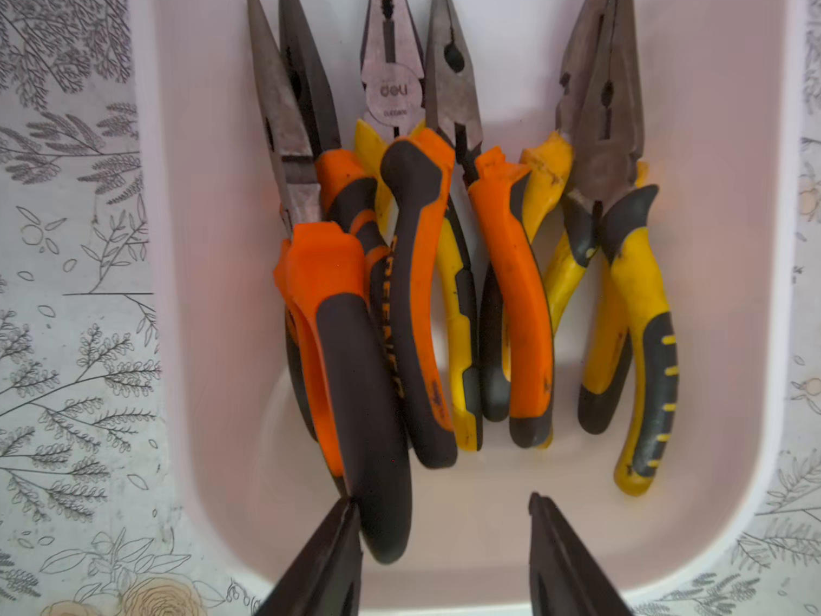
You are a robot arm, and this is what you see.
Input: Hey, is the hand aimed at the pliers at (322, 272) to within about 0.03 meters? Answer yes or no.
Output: no
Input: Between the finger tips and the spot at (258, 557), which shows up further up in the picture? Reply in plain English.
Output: The finger tips are further up in the picture.
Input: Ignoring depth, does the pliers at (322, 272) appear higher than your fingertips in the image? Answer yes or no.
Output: Yes.
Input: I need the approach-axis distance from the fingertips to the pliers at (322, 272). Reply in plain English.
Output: Projected onto the approach axis, the distance from the fingertips to the pliers at (322, 272) comes to 25 millimeters.
